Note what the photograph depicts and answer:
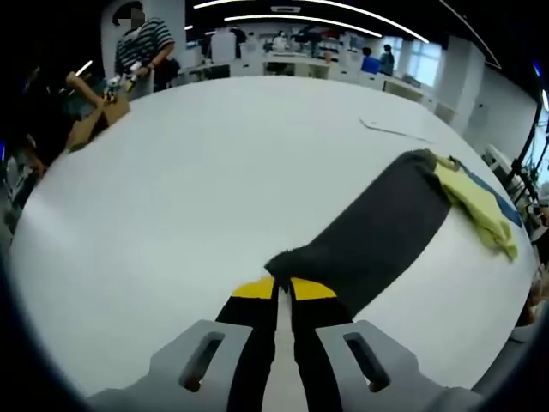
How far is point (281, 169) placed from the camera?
10.53 inches

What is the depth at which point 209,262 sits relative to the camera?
167 mm

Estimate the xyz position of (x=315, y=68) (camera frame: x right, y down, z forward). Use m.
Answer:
(0.504, -2.018, 2.152)

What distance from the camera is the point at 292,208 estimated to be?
0.714 ft

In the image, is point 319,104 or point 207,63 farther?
point 207,63

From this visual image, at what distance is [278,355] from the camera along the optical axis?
0.362ft

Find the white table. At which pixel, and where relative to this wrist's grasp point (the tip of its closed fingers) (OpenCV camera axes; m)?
[197,172], offset (-0.130, -0.099, 0.139)

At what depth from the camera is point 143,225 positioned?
192mm

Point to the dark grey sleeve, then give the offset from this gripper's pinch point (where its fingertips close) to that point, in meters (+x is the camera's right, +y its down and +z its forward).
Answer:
[377, 232], offset (0.115, -0.017, 0.065)

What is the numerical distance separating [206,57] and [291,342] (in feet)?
8.567

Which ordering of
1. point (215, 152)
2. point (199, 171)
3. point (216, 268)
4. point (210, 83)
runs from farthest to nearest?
point (210, 83) > point (215, 152) > point (199, 171) > point (216, 268)

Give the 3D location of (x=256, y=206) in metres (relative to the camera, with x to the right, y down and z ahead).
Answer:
(-0.031, 0.004, 0.218)

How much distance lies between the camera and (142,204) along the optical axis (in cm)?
21.6

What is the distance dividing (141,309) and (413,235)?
32.8cm

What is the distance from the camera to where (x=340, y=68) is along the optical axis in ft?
5.537

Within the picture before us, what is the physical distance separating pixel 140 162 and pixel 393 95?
1227mm

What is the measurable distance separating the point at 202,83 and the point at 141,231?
34.01 inches

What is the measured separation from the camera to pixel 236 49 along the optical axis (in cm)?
152.1

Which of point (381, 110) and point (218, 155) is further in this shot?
point (381, 110)
